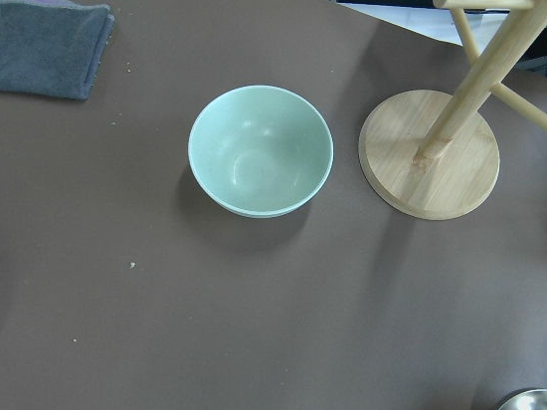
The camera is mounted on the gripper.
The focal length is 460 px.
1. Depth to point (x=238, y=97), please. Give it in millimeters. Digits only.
450
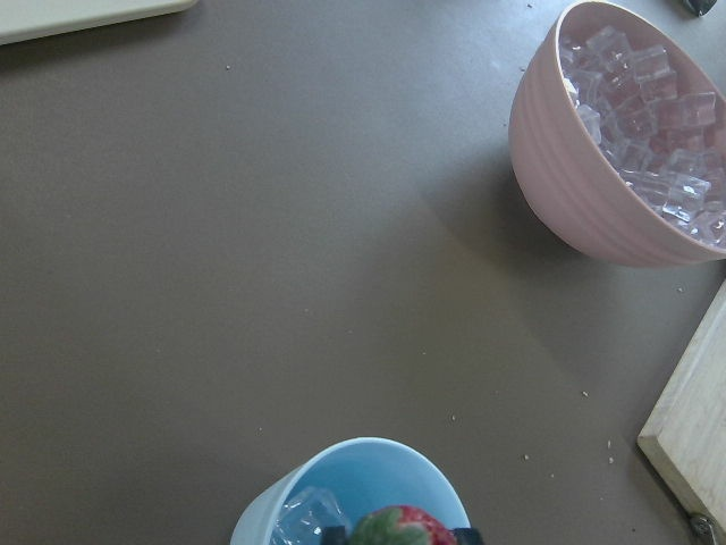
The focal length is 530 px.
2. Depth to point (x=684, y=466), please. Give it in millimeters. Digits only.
348
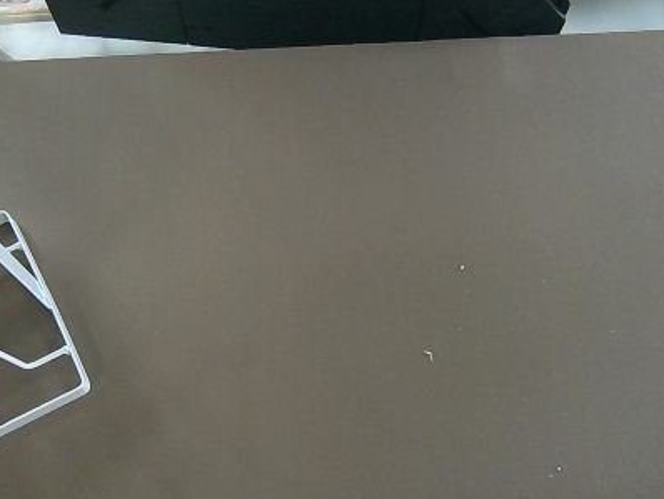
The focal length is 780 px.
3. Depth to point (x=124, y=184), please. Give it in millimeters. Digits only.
522
